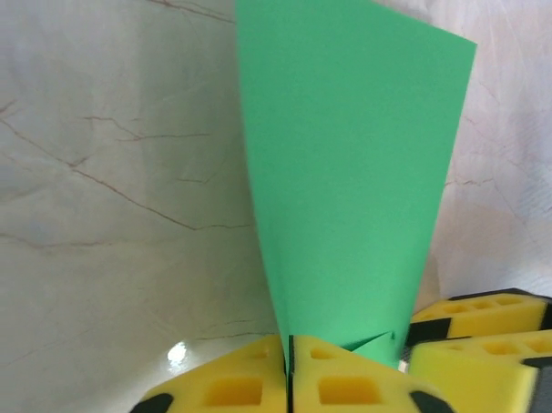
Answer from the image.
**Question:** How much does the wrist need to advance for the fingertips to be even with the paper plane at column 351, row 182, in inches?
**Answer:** 1.9 in in the pointing direction.

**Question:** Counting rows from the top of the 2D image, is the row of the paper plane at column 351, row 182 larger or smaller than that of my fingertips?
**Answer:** The row number is smaller for the paper plane at column 351, row 182.

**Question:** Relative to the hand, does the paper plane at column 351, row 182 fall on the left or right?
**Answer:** It's right for the paper plane at column 351, row 182.

